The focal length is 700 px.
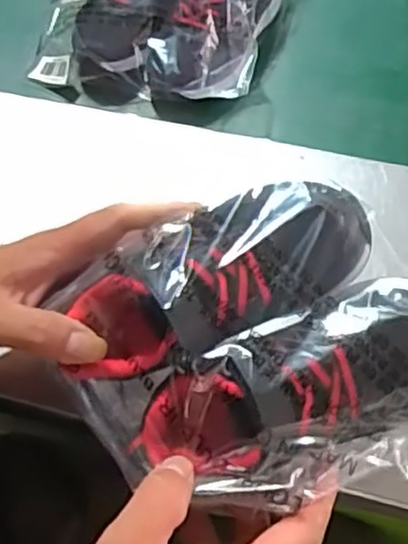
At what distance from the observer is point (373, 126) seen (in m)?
0.578

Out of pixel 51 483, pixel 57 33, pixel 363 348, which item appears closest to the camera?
pixel 363 348

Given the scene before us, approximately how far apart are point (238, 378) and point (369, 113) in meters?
0.330

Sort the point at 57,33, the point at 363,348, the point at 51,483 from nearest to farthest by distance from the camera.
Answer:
1. the point at 363,348
2. the point at 51,483
3. the point at 57,33

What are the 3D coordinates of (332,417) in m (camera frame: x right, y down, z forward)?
(0.061, 0.068, 0.331)

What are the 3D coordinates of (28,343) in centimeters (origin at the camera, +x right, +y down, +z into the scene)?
(-8.7, 3.5, 36.6)

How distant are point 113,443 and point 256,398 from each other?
88mm

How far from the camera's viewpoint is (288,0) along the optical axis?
0.653 meters

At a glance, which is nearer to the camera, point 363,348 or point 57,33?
point 363,348

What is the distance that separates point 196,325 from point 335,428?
0.083 metres

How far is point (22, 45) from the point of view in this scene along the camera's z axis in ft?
2.144

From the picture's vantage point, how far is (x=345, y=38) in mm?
640

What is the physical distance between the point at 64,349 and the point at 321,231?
0.145m

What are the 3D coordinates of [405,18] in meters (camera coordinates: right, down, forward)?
(0.195, -0.245, 0.638)

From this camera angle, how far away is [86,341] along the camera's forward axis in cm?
37.4

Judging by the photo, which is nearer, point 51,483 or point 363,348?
point 363,348

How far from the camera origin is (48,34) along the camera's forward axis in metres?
0.645

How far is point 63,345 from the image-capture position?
37.0cm

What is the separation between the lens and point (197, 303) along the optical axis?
35.0 centimetres

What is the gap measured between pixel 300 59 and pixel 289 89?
1.74 inches

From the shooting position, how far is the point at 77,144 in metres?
0.576

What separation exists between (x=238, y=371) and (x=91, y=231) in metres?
0.120
